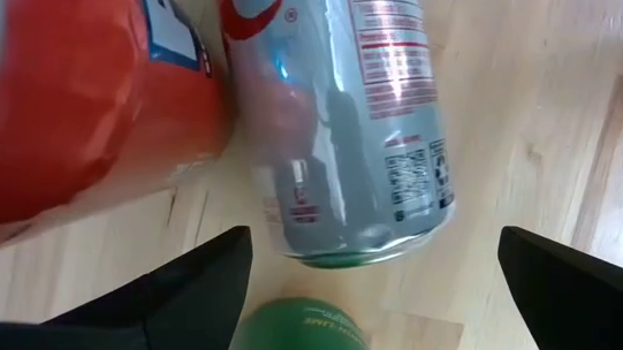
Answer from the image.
1. In the wrist view, how should the gripper be shifted to sit in line with the toppled silver can @ x=352, y=106, in mm? No need to be exact.
Adjust 10 millimetres to the left and 40 millimetres up.
